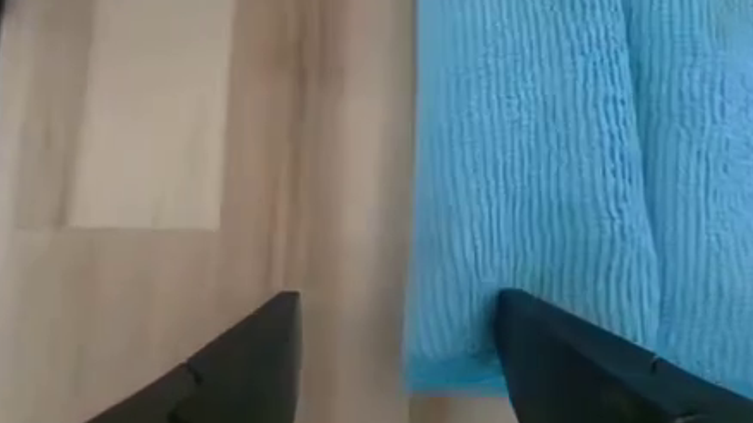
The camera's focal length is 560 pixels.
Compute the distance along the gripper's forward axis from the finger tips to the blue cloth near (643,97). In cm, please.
about 3.1 cm
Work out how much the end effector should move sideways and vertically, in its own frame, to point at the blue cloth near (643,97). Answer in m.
0.057 m right and 0.037 m up
